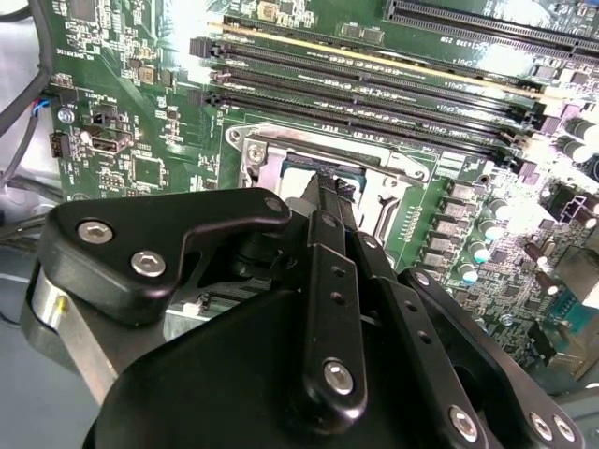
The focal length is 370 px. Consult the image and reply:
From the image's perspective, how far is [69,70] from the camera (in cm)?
17.8

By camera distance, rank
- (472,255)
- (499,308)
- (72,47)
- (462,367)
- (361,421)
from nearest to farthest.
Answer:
(361,421) → (462,367) → (72,47) → (472,255) → (499,308)

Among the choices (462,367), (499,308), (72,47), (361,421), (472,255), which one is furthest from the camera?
(499,308)

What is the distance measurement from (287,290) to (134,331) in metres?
0.035

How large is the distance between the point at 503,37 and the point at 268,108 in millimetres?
102

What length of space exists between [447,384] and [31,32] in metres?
0.231

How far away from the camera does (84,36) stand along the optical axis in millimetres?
170

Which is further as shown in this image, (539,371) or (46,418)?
(539,371)

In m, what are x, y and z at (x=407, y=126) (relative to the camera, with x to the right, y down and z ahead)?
(0.051, -0.045, 0.174)

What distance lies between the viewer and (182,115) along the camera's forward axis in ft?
0.600

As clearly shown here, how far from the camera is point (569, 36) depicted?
14.4 cm

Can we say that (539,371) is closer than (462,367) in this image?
No

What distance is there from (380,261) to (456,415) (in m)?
0.056

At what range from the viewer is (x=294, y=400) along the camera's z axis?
62 millimetres

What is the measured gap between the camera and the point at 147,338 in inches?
2.77

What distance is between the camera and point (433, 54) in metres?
0.159

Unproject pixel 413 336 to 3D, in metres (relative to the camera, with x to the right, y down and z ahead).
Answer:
(0.025, 0.025, 0.081)

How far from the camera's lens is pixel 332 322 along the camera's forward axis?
0.243ft

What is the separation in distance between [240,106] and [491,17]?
0.113m

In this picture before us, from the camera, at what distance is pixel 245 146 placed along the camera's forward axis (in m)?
0.182

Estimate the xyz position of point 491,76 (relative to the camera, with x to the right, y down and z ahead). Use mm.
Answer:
(84, -64, 160)

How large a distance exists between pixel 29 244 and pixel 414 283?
0.259 m

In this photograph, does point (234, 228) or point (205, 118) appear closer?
point (234, 228)
